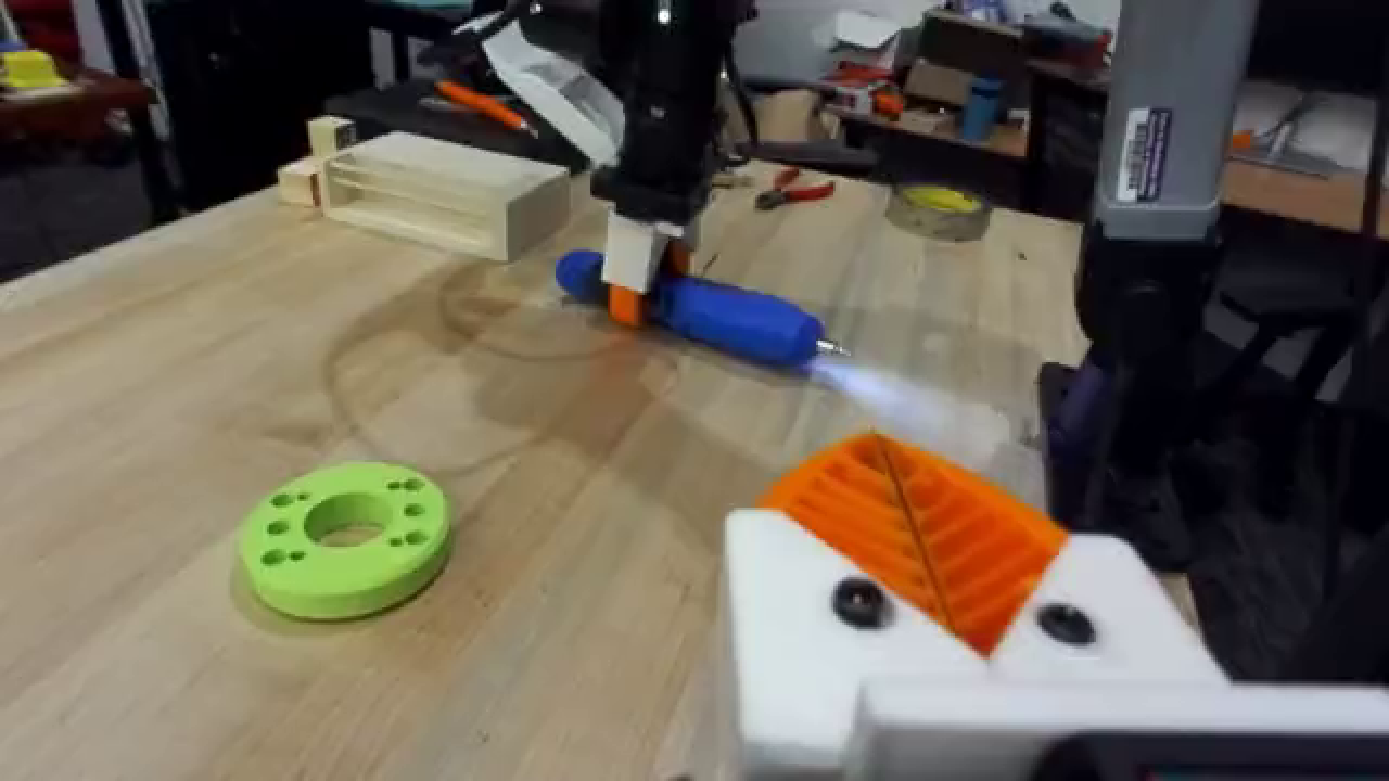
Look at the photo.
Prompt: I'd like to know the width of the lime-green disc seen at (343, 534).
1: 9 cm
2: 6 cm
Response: 1

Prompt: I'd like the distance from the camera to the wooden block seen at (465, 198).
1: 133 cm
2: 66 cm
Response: 2

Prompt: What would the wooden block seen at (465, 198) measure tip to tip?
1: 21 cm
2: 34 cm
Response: 1

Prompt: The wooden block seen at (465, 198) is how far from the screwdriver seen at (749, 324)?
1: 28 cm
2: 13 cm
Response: 1

